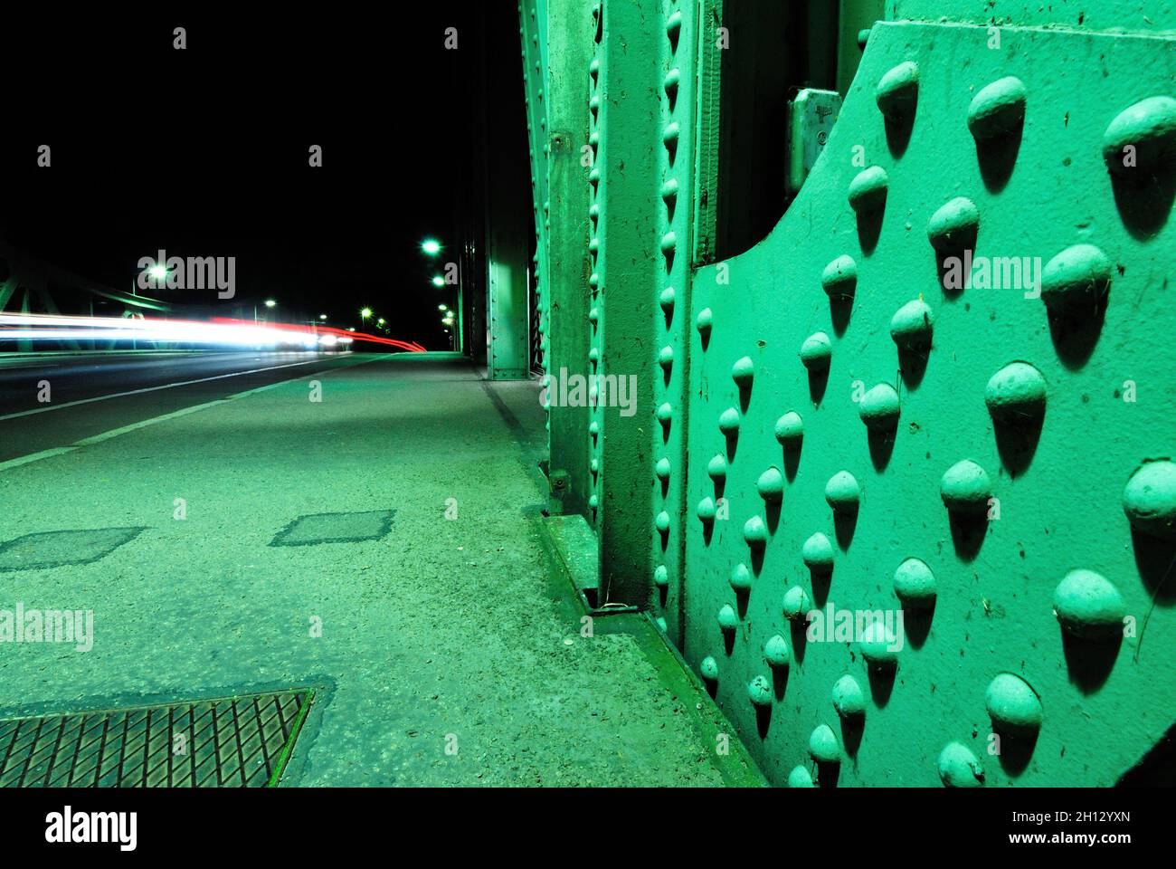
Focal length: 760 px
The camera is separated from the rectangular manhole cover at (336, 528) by 2.78 metres.
